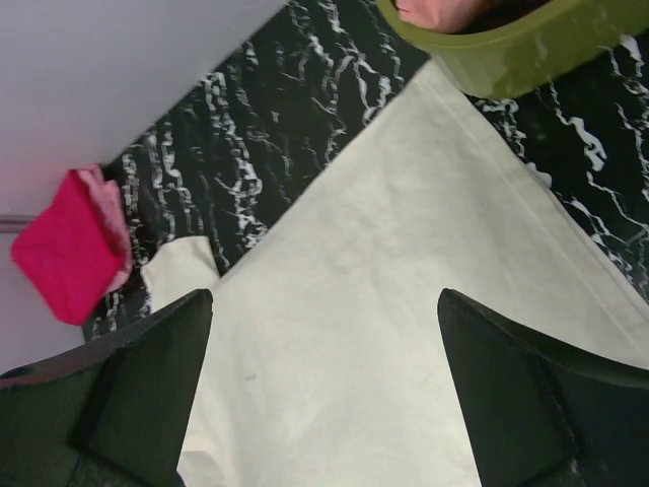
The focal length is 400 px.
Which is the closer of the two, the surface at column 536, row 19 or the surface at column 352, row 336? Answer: It's the surface at column 536, row 19.
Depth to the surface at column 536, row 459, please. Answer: The surface at column 536, row 459 sits about 8.1cm away.
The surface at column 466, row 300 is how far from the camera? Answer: Somewhere near 12.8cm.
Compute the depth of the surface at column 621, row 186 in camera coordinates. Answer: About 33.4cm from the camera.
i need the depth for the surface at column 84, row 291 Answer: Depth: 69.9cm.
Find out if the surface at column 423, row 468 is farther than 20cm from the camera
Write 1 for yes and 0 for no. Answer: 1
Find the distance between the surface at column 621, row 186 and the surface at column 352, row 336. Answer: Roughly 30.3cm in a straight line.
